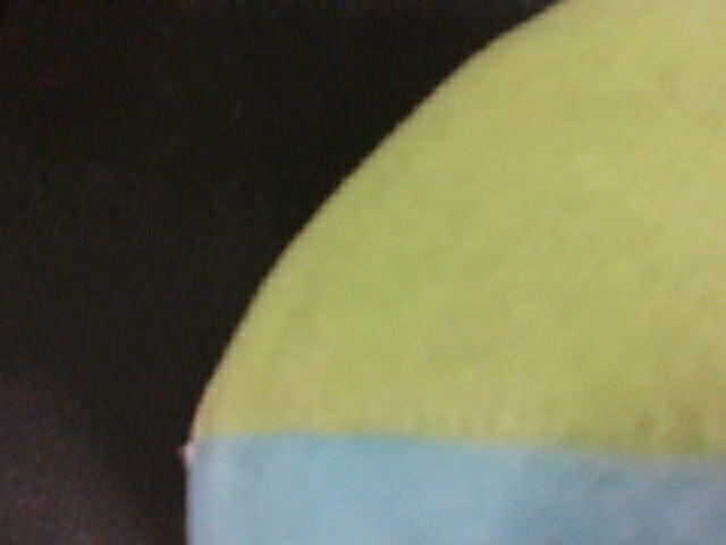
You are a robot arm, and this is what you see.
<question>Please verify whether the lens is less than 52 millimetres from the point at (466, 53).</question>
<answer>no</answer>
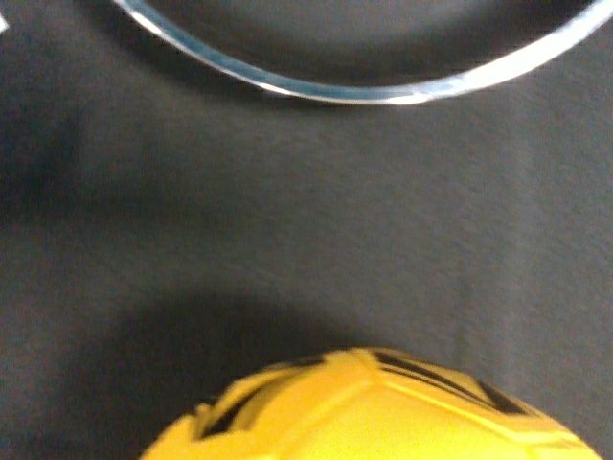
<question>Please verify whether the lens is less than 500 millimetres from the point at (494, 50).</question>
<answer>yes</answer>
